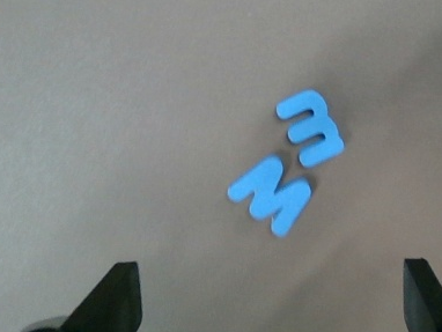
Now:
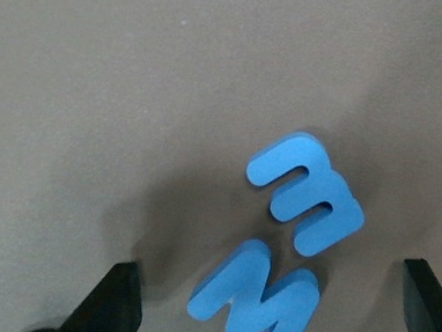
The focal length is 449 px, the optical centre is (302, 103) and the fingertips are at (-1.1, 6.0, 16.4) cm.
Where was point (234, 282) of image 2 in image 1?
[259, 180]
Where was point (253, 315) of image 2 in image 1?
[268, 202]
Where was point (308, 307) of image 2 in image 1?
[303, 200]
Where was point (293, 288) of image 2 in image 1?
[294, 187]
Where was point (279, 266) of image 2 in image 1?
[288, 171]
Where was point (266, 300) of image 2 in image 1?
[277, 192]
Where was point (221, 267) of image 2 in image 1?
[252, 168]
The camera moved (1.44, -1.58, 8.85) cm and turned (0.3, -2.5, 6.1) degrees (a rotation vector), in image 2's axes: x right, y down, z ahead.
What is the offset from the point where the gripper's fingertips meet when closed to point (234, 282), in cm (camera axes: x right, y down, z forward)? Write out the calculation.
In image 1: (259, 180)
Lens distortion: small
Without the rotation = (259, 180) rotated by (-0.3, 2.5, -6.1) degrees = (287, 185)
Parallax in y = 185 - 282 = -97 px
Pixels from centre = 185 - 103 = 82 px
Depth = (focal length * move down - pixels from centre * move ahead) / parallax = (449 * (-1.58) - 82 * 8.85) / (-97) = (-709.42 - 725.7) / (-97) = -1435.12 / (-97) = 14.8 cm
Right of the camera = (x - centre x) * depth / focal length = (234 - 302) * 14.8 / 449 = -2.2 cm
Down from the camera = (y - centre y) * depth / focal length = (282 - 103) * 14.8 / 449 = 5.9 cm
From the fingertips = (right, down, depth) - fingertips = (-2.2, 5.9, 14.8) - (-1.1, 6.0, 16.4) = (-1.1, -0.1, -1.6) cm
Between the fingers? yes
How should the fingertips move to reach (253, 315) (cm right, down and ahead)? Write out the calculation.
In image 1: (268, 202)
Lens distortion: small
Without the rotation = (268, 202) rotated by (-0.3, 2.5, -6.1) degrees = (298, 206)
Parallax in y = 206 - 315 = -109 px
Pixels from centre = 206 - 103 = 103 px
Depth = (focal length * move down - pixels from centre * move ahead) / parallax = (449 * (-1.58) - 103 * 8.85) / (-109) = (-709.42 - 911.55) / (-109) = -1620.97 / (-109) = 14.9 cm
Right of the camera = (x - centre x) * depth / focal length = (253 - 302) * 14.9 / 449 = -1.6 cm
Down from the camera = (y - centre y) * depth / focal length = (315 - 103) * 14.9 / 449 = 7.0 cm
From the fingertips = (right, down, depth) - fingertips = (-1.6, 7.0, 14.9) - (-1.1, 6.0, 16.4) = (-0.5, 1.0, -1.5) cm
Between the fingers? yes
